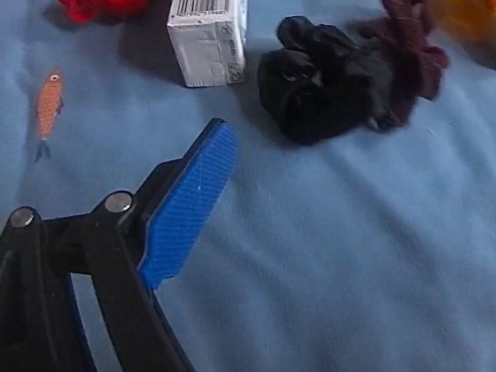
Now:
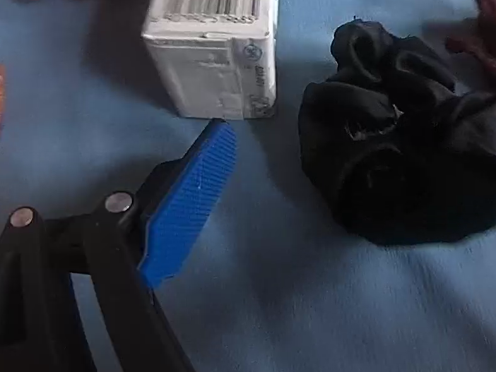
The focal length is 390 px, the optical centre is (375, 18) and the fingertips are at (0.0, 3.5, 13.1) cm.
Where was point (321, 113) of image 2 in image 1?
[270, 68]
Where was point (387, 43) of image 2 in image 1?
[310, 28]
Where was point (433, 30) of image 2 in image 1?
[354, 25]
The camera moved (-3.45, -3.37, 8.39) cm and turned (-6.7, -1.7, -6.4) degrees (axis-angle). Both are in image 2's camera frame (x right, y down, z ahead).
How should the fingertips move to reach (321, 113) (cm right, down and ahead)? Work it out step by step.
Same point in image 1: (270, 68)
Lens distortion: small
Without the rotation = (270, 68) rotated by (6.7, 1.7, 6.4) degrees = (281, 11)
Disparity in y = 11 - 113 = -102 px
Pixels from centre = 11 - 18 = -7 px
Depth = (focal length * move down - pixels from centre * move ahead) / disparity = (390 * (-3.37) - (-7) * 8.39) / (-102) = (-1314.3 - (-58.73)) / (-102) = -1255.57 / (-102) = 12.3 cm
Right of the camera = (x - centre x) * depth / focal length = (321 - 375) * 12.3 / 390 = -1.7 cm
Down from the camera = (y - centre y) * depth / focal length = (113 - 18) * 12.3 / 390 = 3.0 cm
From the fingertips = (right, down, depth) - fingertips = (-1.7, 3.0, 12.3) - (0.0, 3.5, 13.1) = (-1.7, -0.5, -0.8) cm
Would the fingertips close on that exact spot? yes
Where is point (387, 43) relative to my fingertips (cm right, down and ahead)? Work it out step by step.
Same point in image 1: (310, 28)
Lens distortion: small
Without the rotation = (310, 28) rotated by (6.7, 1.7, 6.4) degrees = (323, -24)
Disparity in y = -24 - 43 = -67 px
Pixels from centre = -24 - 18 = -42 px
Depth = (focal length * move down - pixels from centre * move ahead) / disparity = (390 * (-3.37) - (-42) * 8.39) / (-67) = (-1314.3 - (-352.38)) / (-67) = -961.92 / (-67) = 14.4 cm
Right of the camera = (x - centre x) * depth / focal length = (387 - 375) * 14.4 / 390 = 0.4 cm
Down from the camera = (y - centre y) * depth / focal length = (43 - 18) * 14.4 / 390 = 0.9 cm
From the fingertips = (right, down, depth) - fingertips = (0.4, 0.9, 14.4) - (0.0, 3.5, 13.1) = (0.4, -2.6, 1.3) cm
Would the fingertips close on that exact spot? no
